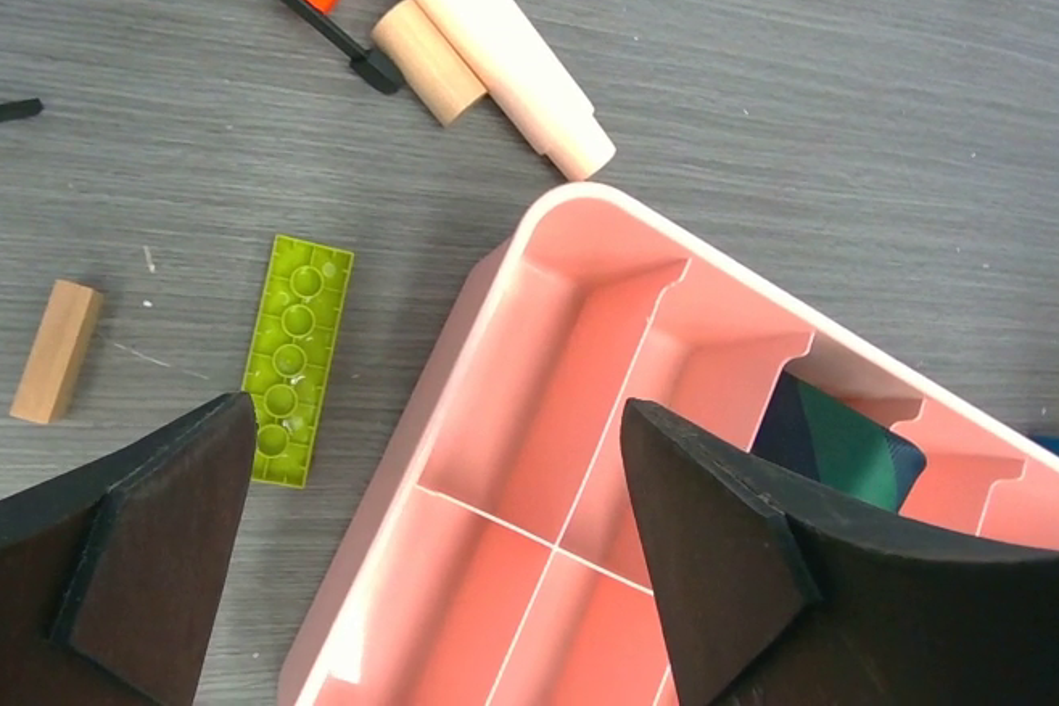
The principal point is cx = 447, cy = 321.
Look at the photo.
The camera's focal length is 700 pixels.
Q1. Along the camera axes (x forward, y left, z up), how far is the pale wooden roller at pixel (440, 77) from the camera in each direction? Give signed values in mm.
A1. (290, 3, 102)

